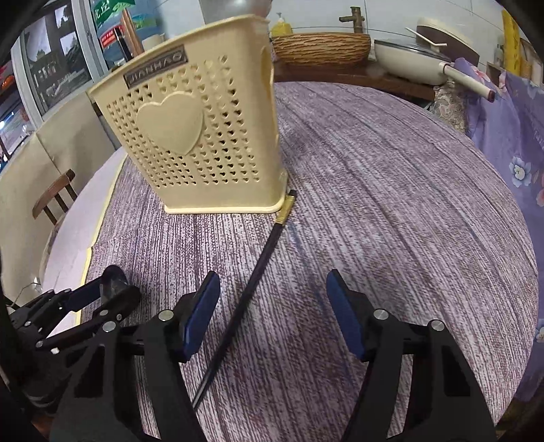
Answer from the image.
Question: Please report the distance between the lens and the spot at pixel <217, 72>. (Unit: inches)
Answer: about 3.7 in

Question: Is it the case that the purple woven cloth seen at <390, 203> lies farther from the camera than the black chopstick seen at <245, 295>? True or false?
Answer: true

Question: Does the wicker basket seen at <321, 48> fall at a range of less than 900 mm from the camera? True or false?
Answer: true

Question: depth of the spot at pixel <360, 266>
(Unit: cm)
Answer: about 14.0 cm

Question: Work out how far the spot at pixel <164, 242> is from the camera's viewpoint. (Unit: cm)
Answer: about 18.4 cm

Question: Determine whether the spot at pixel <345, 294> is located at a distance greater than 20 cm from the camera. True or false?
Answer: false

